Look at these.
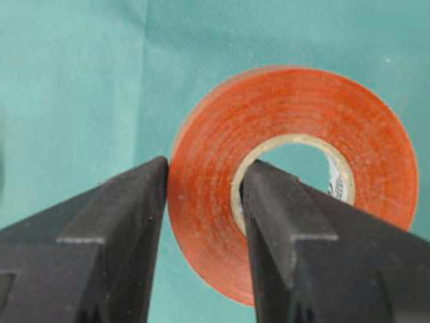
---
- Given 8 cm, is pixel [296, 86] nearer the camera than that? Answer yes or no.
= No.
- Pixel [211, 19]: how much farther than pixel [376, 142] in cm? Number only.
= 13.4
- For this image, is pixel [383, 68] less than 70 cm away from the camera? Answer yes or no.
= Yes.
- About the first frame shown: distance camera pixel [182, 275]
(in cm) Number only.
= 30.2
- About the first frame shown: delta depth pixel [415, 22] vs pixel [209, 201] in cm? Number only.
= 14.0
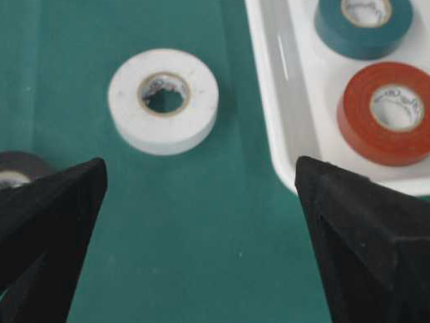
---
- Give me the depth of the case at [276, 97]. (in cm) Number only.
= 34.2
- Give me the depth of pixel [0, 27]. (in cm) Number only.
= 41.0
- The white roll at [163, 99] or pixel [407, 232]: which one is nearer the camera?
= pixel [407, 232]
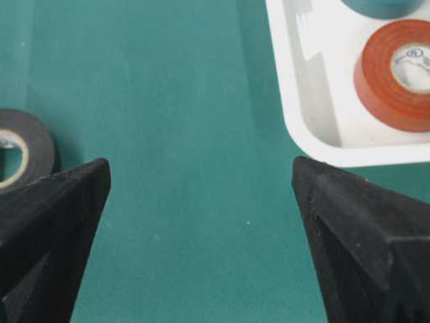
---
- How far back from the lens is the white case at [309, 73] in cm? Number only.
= 35.7
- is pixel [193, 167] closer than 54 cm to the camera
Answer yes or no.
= Yes.
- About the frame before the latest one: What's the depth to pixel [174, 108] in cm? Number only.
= 38.6
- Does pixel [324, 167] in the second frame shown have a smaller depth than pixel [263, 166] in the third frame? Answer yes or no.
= Yes.
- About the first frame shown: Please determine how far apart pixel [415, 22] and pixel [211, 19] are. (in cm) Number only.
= 11.1
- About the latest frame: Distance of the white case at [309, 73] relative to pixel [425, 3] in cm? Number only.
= 10.5
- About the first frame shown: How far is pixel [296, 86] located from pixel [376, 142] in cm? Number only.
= 2.8
